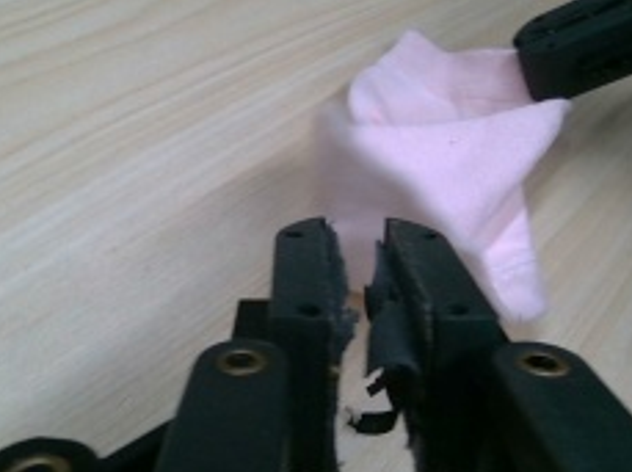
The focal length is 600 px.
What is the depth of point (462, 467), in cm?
8.0
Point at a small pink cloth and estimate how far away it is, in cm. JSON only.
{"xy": [440, 136], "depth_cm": 18.0}
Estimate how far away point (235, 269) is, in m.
0.16
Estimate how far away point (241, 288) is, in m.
0.16
